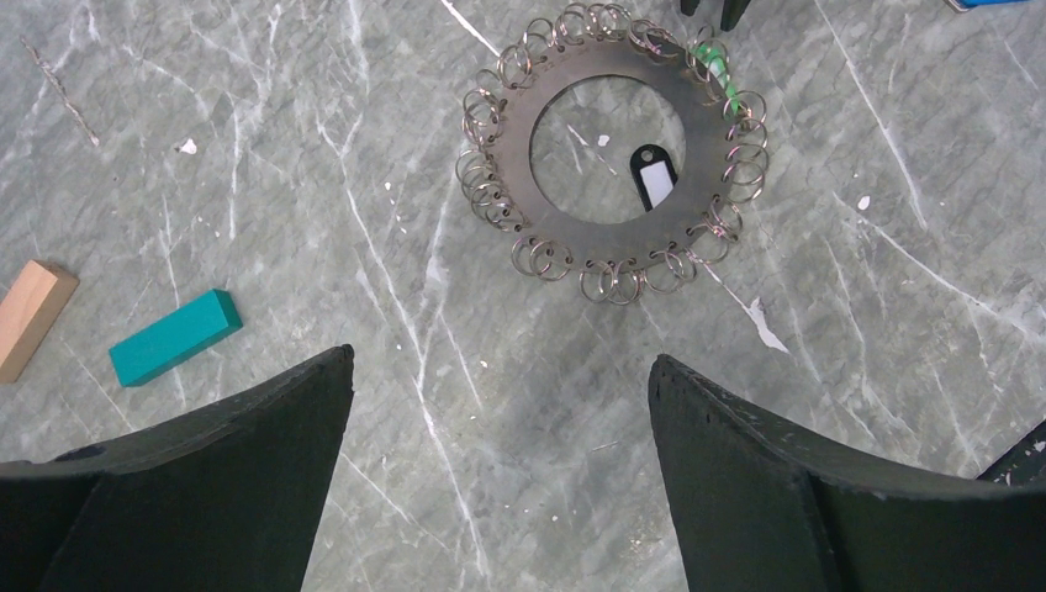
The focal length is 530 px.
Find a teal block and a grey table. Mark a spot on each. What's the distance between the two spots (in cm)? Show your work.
Teal block: pixel (173, 337), depth: about 30.9 cm
Grey table: pixel (888, 371), depth: about 27.0 cm
Difference in the image plane: about 39.2 cm
Depth difference = 30.9 - 27.0 = 3.9 cm
Total distance = sqrt(difference in the image plane^2 + depth difference^2) = sqrt(39.2^2 + 3.9^2) = 39.4 cm
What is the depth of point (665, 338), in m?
0.286
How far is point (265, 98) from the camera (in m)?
0.333
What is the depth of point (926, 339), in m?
0.269
